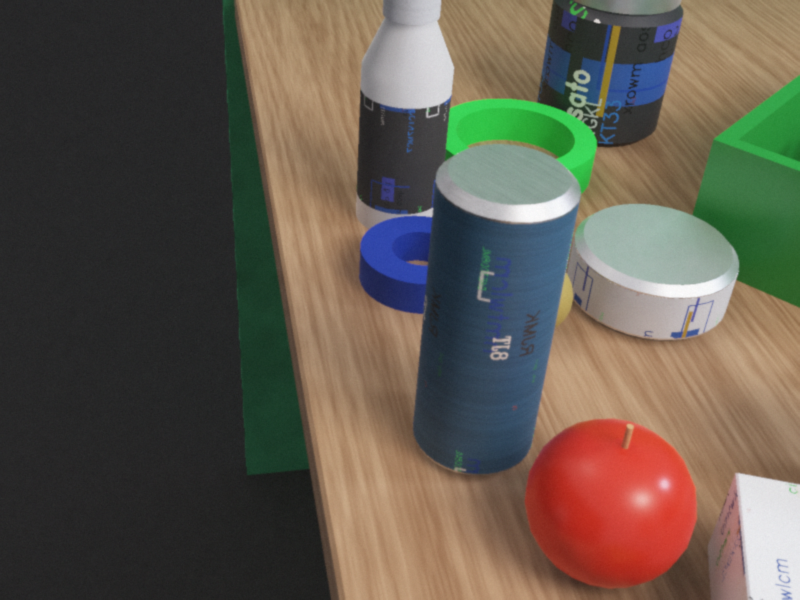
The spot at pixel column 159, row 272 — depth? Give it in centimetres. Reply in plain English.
It's roughly 158.8 cm from the lens.
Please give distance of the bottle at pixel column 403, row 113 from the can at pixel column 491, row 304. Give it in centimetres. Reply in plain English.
~19.0 cm
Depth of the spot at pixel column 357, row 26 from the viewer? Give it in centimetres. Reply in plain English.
81.6 cm or so.
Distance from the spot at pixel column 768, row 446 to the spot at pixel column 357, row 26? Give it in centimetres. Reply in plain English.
The distance is about 51.9 cm.
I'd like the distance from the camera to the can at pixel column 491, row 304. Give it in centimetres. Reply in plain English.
35.6 cm.
